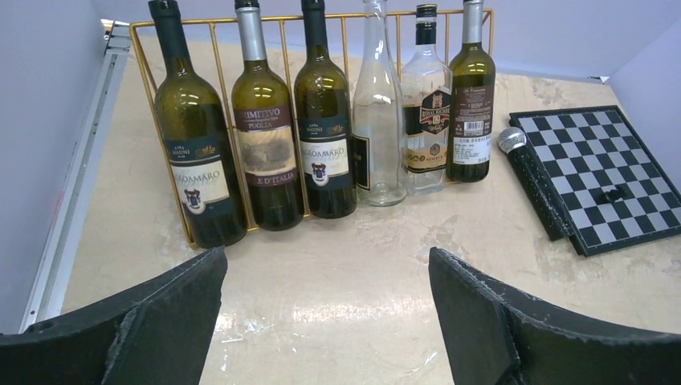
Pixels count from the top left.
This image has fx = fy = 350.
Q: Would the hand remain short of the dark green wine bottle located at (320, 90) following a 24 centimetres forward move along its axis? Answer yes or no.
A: Yes.
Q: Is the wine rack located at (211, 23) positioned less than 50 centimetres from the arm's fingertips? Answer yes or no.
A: Yes.
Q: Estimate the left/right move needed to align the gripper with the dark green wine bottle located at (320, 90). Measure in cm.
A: 2.4 centimetres to the left.
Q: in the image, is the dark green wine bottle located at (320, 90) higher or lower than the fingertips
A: Higher.
